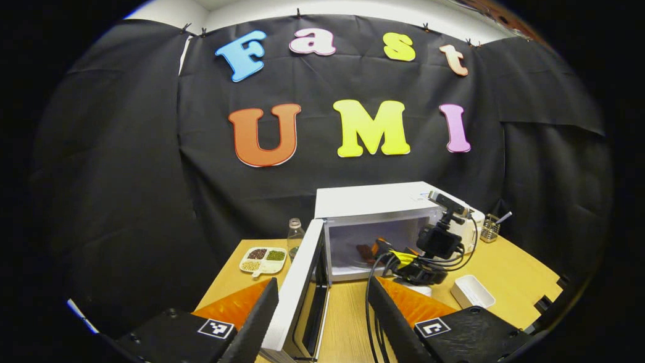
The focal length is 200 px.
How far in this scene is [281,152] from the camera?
771 mm

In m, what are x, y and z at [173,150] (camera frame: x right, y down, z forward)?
(-0.608, -0.159, 0.633)

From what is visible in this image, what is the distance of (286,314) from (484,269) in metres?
0.62

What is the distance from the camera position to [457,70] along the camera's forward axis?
2.467 ft

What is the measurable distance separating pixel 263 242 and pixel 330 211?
16.63 inches

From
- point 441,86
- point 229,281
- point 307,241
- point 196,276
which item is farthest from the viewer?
point 441,86

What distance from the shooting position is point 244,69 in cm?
69.9

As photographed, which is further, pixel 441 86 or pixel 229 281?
pixel 441 86

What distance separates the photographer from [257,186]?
2.524 feet

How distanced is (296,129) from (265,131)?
5.05 inches

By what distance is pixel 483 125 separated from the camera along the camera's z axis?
0.79 m

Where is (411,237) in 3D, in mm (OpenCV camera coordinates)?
(268, 186, 525)

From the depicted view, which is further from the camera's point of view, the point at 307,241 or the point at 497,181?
the point at 497,181

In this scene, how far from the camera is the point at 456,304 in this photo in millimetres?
304

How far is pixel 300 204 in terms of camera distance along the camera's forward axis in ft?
2.62

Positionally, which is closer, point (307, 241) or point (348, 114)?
point (307, 241)

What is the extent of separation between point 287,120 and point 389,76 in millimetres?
535

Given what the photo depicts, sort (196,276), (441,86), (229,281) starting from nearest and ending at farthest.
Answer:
(229,281) < (196,276) < (441,86)

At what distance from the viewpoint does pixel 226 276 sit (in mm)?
493

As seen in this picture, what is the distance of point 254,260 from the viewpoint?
1.863 ft

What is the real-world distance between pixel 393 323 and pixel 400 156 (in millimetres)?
839

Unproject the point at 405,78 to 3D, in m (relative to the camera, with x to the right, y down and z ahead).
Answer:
(0.392, -0.580, 0.777)

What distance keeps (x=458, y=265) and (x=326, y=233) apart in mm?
445
